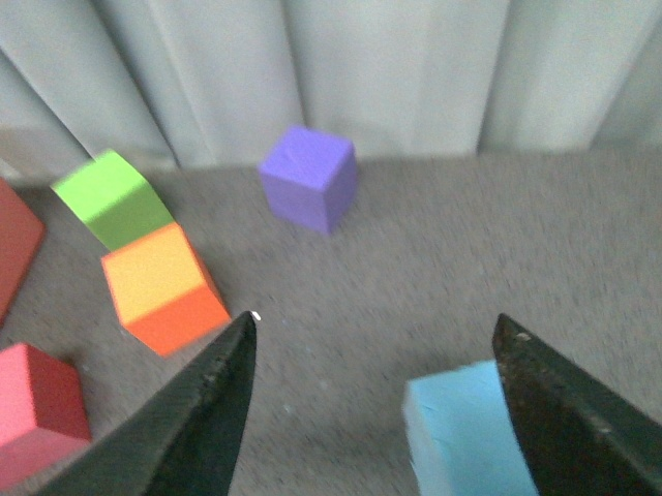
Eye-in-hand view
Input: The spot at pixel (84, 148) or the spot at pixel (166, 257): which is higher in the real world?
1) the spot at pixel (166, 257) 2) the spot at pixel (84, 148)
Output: 1)
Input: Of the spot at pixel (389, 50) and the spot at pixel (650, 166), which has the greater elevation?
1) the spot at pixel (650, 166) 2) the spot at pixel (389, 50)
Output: 2)
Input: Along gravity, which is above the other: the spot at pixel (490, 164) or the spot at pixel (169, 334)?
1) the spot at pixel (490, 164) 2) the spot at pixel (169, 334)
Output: 2)
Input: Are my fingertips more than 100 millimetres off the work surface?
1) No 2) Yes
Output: 2)
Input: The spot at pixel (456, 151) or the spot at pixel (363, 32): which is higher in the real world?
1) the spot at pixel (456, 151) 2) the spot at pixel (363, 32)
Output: 2)
